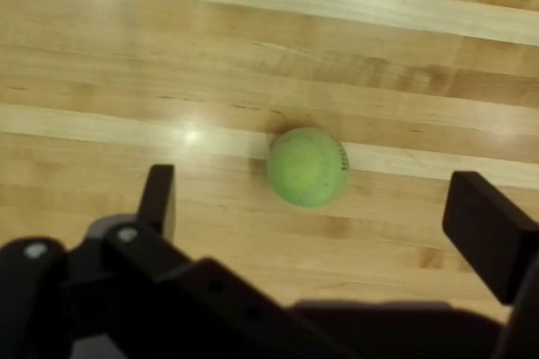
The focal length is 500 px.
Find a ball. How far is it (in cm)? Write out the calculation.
Location: (307, 167)
Opposite edges: (266, 160), (348, 173)
Size in pixels = sqrt((348 - 266)**2 + (173 - 160)**2) = 83 px
Physical size ~ 6.4 cm
Depth = focal length * physical size / size in pixels = 500 * 6.4 / 83 = 38.6 cm
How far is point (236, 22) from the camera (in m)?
0.38
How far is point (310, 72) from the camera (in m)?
0.40
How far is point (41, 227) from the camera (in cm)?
45.9
